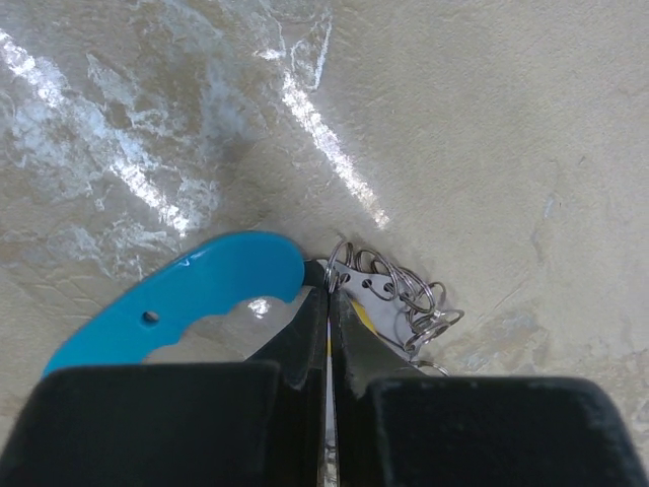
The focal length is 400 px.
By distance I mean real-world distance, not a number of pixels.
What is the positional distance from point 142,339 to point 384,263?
0.098 m

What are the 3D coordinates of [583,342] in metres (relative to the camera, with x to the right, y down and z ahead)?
(0.131, 0.049, 0.207)

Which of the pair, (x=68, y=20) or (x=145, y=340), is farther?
(x=145, y=340)

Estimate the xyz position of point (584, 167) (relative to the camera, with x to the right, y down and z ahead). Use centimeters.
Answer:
(10.8, -3.5, 16.9)

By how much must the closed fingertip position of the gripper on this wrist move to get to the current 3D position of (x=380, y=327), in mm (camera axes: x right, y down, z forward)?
(22, 15, 20)

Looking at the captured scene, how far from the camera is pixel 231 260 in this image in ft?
0.473

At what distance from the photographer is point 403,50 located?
137mm

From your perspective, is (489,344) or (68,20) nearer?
(68,20)

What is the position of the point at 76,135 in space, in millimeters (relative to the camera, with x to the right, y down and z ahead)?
(-81, -36, 124)

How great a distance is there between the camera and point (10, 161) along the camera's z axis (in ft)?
0.404

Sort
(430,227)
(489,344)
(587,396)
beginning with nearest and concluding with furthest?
(587,396) < (430,227) < (489,344)

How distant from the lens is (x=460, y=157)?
0.155 meters

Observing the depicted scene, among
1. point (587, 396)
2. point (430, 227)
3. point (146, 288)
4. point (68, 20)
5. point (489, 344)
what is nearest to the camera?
point (587, 396)

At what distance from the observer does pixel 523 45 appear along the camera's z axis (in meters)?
0.145

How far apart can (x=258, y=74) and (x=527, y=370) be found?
0.189 meters

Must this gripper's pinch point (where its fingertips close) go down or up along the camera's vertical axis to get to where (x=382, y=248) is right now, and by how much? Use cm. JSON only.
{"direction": "up", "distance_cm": 1.9}

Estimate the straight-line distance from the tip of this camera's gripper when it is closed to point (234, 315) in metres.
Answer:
0.039

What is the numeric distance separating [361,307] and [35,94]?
0.430 ft

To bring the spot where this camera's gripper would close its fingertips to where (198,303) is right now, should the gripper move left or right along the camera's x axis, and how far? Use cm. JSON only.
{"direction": "left", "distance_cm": 4.9}

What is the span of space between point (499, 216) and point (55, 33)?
168mm

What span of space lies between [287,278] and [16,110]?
100 mm

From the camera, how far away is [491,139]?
155 mm

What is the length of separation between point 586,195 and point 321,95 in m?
0.125

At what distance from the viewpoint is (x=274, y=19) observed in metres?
0.125

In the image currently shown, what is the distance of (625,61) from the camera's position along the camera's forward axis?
156 millimetres

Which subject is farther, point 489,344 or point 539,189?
point 489,344

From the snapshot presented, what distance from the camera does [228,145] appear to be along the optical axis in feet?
0.444
